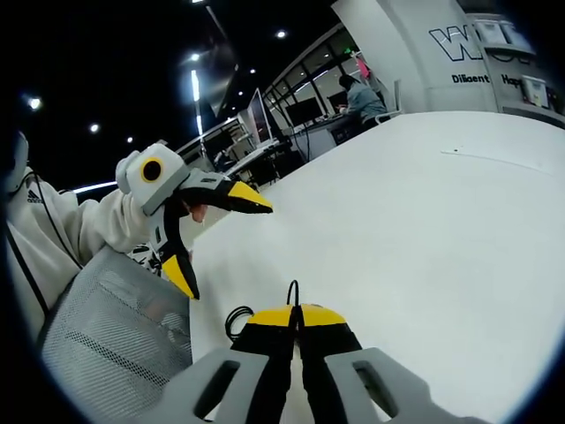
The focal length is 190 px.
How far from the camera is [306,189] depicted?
44.8cm

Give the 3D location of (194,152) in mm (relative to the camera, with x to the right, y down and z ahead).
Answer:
(-2647, -1787, 4471)

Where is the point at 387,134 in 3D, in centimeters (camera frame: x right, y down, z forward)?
(35.0, -29.8, 56.5)

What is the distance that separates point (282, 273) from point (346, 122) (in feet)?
6.899

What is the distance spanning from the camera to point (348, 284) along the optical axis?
0.176 m

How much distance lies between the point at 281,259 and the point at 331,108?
13.744ft

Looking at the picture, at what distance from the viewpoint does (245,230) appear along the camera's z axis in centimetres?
41.1

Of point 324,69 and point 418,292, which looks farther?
point 324,69

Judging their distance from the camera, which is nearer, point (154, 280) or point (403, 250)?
point (403, 250)

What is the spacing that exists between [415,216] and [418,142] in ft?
1.089

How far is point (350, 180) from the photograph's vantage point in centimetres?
38.0

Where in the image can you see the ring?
(291,290)

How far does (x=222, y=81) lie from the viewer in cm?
57.5

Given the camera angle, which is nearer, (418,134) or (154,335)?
(154,335)

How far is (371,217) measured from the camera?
0.808 ft

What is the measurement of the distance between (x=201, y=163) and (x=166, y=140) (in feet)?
4.124

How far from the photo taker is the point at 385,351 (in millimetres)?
101

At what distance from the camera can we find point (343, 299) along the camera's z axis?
0.537 feet
